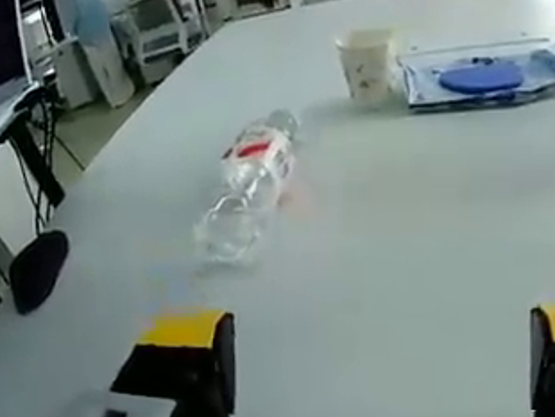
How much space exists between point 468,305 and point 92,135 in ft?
11.392

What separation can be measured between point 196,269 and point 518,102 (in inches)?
14.56

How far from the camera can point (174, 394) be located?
0.079 metres

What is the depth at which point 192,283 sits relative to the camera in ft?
0.962

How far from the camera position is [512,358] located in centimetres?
16.6

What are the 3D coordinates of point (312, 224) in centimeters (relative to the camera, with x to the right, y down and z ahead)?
(2.8, 1.3, 30.2)

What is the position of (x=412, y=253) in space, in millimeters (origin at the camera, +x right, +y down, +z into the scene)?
(91, 32, 248)

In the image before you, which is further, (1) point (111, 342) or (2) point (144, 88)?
(2) point (144, 88)

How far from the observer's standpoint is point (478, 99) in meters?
0.352

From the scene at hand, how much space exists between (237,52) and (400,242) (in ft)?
2.173

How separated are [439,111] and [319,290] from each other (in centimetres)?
25.0

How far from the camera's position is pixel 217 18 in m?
3.686

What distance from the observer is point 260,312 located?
0.832 ft

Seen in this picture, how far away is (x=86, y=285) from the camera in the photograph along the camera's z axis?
0.329 m

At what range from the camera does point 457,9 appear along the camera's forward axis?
0.669 meters

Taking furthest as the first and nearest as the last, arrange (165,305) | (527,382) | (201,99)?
(201,99) > (165,305) > (527,382)

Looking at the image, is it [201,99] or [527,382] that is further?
[201,99]
